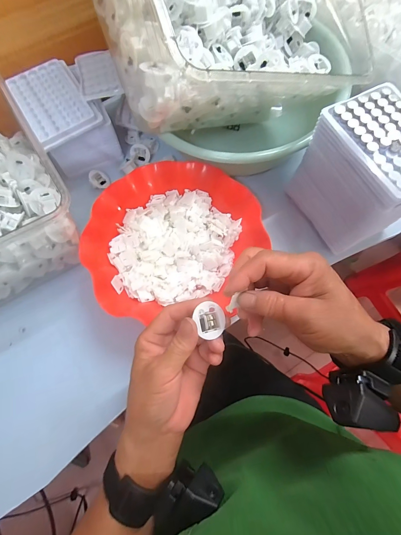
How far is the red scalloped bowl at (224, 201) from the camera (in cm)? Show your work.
Opposite edges: (94, 293), (254, 194)
Real size ≈ 25.4 cm
Size in the image = √((254 - 94)² + (293 - 194)²) = 188 px
Focal length ≈ 270 px
Distance from the camera = focal length × real size / size in the image = 270 × 25.4 / 188 = 36.5 cm
